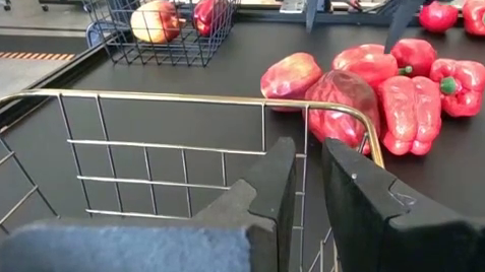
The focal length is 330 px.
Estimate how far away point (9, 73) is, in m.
2.321
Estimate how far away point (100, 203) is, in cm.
28.3
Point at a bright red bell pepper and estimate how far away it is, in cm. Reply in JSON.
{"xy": [437, 14], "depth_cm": 65.2}
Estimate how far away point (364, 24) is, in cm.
71.0
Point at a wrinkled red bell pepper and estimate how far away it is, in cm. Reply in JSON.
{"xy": [461, 76], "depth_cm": 37.1}
